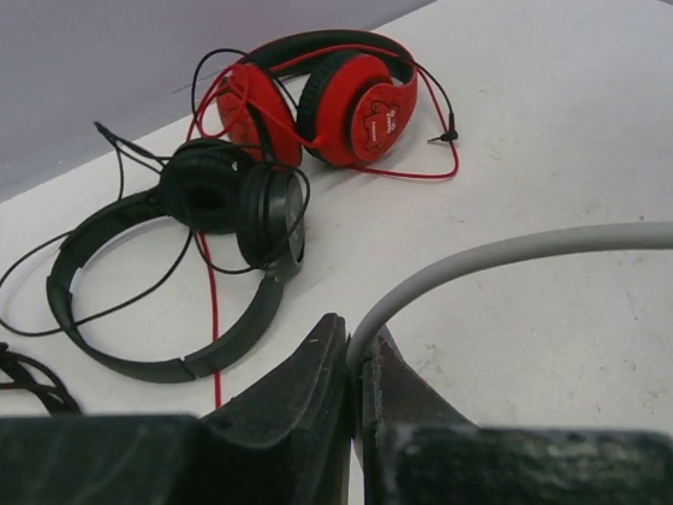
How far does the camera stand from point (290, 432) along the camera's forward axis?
0.067 m

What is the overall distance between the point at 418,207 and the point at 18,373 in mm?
293

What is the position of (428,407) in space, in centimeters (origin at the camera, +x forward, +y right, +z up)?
(8.0, 1.5, -2.4)

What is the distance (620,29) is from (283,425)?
0.617 m

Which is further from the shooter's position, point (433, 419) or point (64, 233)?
point (64, 233)

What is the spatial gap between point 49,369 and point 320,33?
377 millimetres

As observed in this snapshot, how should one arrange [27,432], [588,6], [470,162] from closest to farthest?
[27,432] < [470,162] < [588,6]

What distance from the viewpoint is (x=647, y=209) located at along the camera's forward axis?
1.217 feet

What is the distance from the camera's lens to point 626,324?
0.313 meters

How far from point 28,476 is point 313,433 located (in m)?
0.044

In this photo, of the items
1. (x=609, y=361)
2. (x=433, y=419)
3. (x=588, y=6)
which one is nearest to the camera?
(x=433, y=419)

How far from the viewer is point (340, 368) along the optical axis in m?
0.107

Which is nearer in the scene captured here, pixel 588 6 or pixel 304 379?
pixel 304 379

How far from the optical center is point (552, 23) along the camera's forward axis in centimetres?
55.9

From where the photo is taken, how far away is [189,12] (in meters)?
0.496

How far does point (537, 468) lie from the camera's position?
30 millimetres

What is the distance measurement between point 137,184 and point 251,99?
0.140 m

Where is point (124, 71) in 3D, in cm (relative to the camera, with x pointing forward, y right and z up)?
(49.3, -19.2, 16.5)

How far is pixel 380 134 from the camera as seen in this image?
1.310 ft

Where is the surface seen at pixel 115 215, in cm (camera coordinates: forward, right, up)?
(39.4, -16.1, 2.7)

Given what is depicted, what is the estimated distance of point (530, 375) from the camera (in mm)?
299

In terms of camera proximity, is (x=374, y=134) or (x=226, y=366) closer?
(x=226, y=366)

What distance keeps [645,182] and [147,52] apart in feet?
1.466
